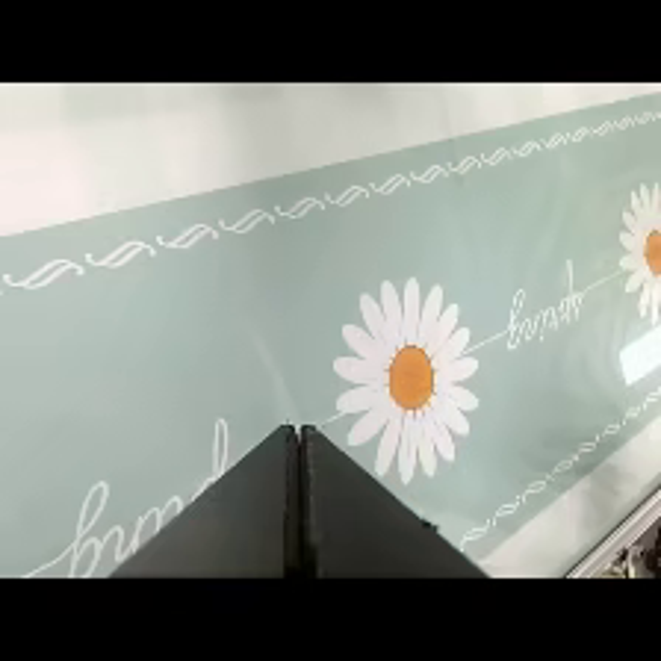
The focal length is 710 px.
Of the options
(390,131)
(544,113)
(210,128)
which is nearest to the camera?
(210,128)

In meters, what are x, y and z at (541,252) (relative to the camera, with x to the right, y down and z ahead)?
(0.164, -0.063, 0.499)

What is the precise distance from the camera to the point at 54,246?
0.966 ft

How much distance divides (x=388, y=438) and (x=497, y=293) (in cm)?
13.4

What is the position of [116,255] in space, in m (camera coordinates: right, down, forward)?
(-0.084, -0.038, 0.311)

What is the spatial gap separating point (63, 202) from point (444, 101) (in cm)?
25.5

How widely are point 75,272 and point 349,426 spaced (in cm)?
16.8

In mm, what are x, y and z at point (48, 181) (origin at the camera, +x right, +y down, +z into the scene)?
(-108, -67, 294)

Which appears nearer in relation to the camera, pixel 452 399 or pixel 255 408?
pixel 255 408

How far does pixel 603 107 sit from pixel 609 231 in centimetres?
9.7

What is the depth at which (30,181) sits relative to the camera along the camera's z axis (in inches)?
11.40

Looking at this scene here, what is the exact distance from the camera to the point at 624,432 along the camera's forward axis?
1.832 ft

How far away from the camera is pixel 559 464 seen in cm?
50.6

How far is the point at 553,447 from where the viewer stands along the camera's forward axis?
502mm

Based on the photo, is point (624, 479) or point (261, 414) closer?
point (261, 414)

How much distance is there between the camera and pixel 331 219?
385 mm

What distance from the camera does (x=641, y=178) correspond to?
58.5cm

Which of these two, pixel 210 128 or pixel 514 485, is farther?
pixel 514 485

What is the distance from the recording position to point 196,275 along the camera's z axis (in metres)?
0.33

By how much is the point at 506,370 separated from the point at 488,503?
0.288 ft

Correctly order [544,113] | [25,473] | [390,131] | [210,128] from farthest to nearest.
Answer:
[544,113]
[390,131]
[210,128]
[25,473]

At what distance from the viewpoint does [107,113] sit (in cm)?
31.0

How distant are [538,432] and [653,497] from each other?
0.536 feet
